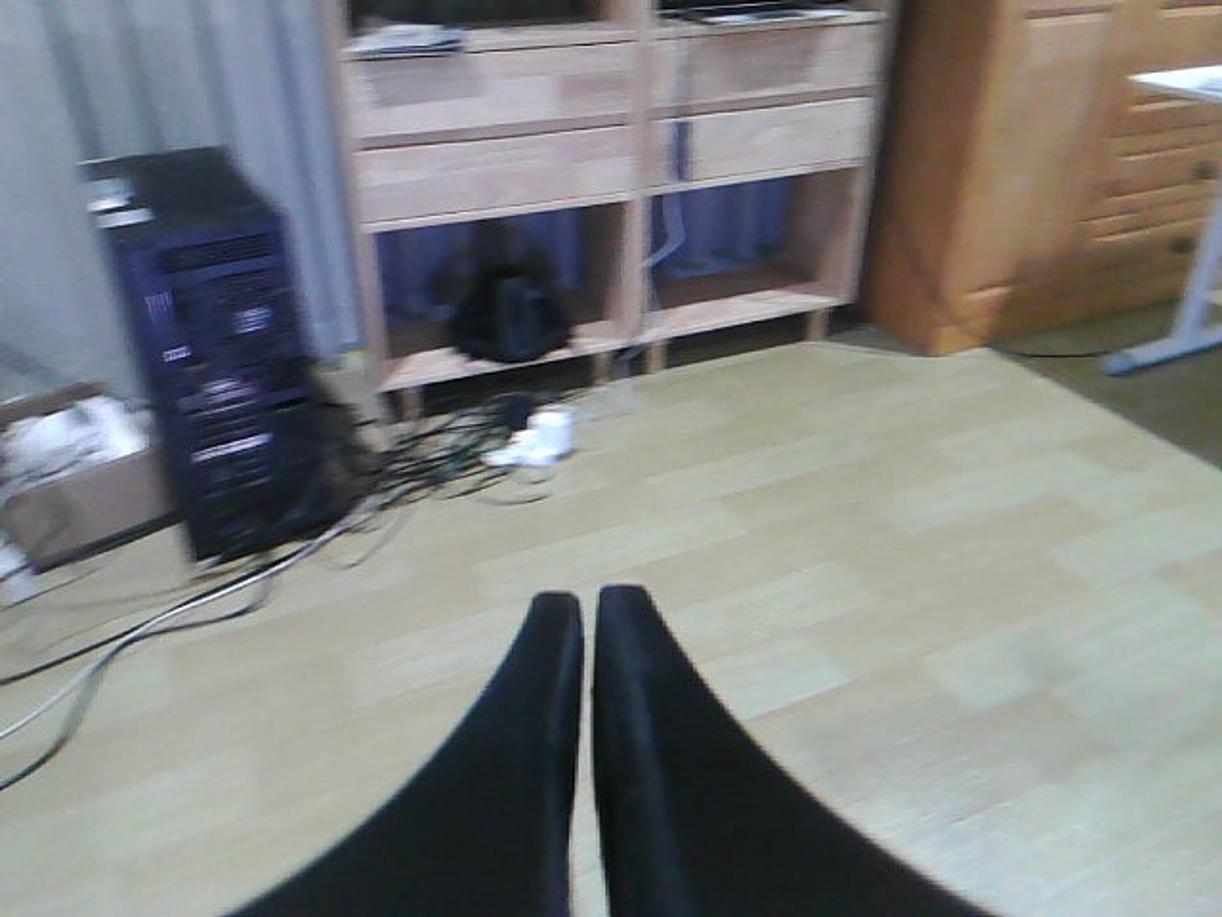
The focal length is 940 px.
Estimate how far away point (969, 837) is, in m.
1.143
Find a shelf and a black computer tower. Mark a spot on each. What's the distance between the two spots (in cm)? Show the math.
Shelf: at (506, 172), depth ≈ 174.7 cm
Black computer tower: at (212, 344), depth ≈ 142.5 cm
Difference across the image ≈ 53.8 cm
Depth difference = 174.7 − 142.5 = 32.2 cm
Distance = √(difference across the image² + depth difference²) = √(53.8² + 32.2²) = 62.7 cm
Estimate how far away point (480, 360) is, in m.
1.971
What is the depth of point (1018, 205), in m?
2.159
